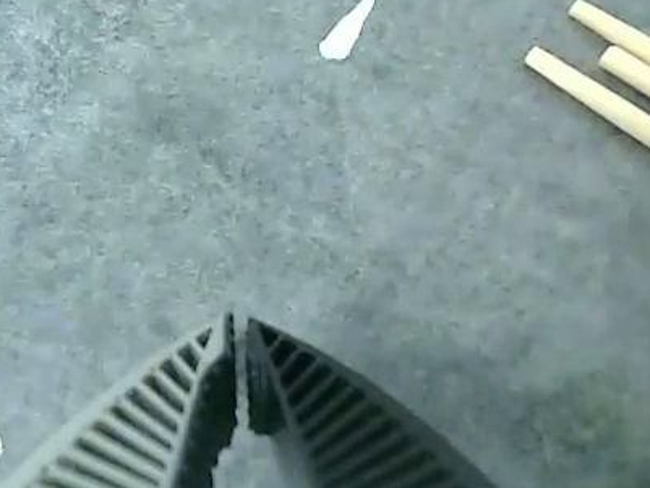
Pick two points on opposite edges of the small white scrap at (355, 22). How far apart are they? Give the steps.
Actual size ≈ 2.0 cm
Opposite edges: (324, 59), (375, 0)
Apparent size = √((375 - 324)² + (59 - 0)²) = 78 px
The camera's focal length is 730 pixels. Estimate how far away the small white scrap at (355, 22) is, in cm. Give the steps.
Depth = focal length × actual size / apparent size = 730 × 2.0 / 78 = 18.7 cm
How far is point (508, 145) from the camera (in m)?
0.17
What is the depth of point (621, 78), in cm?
17.2
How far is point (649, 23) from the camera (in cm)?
17.8
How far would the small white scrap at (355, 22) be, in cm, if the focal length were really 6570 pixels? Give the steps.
Depth = focal length × actual size / apparent size = 6570 × 2.0 / 78 = 168.5 cm
